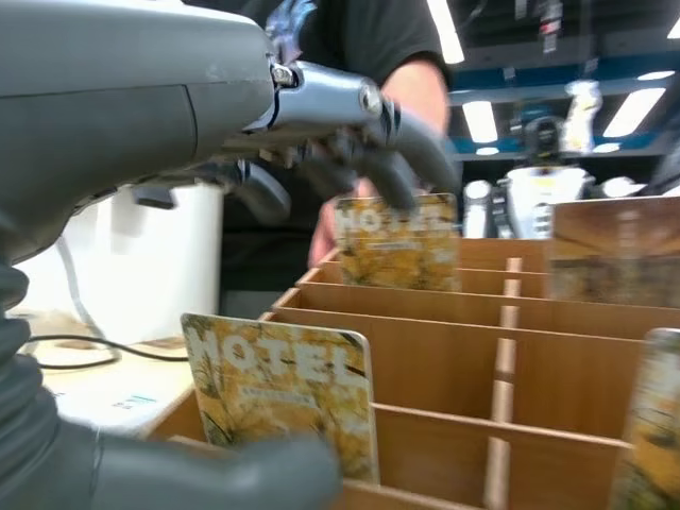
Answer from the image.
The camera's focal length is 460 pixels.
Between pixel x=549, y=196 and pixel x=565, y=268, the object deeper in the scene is pixel x=549, y=196.
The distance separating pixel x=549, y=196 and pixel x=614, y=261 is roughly 133.2 centimeters.
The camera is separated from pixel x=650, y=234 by 15.2 centimeters.
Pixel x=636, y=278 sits 15.7 centimeters from the camera.
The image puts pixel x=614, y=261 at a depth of 15.8 centimeters.
